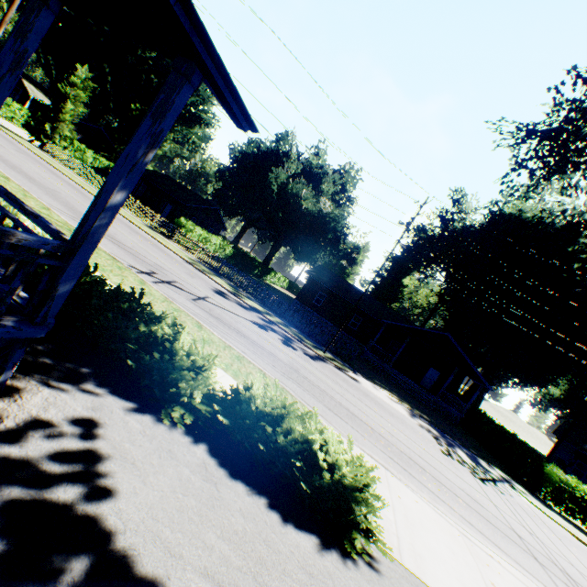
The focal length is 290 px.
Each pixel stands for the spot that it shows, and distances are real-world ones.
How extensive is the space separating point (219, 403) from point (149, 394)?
4.20ft

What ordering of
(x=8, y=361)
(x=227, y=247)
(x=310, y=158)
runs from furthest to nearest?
1. (x=310, y=158)
2. (x=227, y=247)
3. (x=8, y=361)

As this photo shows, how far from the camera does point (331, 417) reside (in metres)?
9.49

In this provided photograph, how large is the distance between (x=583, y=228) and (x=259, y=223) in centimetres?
5718

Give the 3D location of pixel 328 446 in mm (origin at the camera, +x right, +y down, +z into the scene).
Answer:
(673, 2908, 5590)

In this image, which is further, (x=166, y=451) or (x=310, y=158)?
(x=310, y=158)

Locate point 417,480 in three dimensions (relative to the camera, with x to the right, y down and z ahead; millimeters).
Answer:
(3814, 5728, 9008)

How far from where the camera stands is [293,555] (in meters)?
3.97

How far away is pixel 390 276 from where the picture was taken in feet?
200

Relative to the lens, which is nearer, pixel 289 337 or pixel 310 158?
pixel 289 337

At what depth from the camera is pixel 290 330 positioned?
19328 mm

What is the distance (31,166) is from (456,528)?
26.8m

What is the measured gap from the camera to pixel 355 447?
8.45 meters

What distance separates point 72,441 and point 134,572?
1.66 metres

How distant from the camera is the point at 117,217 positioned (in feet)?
65.4

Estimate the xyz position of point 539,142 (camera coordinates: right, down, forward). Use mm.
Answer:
(9597, -5880, 11438)

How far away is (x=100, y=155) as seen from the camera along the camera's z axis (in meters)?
55.8

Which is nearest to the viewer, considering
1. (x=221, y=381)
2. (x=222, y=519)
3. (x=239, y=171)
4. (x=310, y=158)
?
(x=222, y=519)

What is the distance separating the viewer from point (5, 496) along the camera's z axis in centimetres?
270

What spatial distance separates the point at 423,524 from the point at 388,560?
2256 millimetres

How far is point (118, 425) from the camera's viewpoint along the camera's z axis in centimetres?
420

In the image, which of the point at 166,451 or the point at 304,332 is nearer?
the point at 166,451

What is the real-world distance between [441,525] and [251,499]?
18.8ft
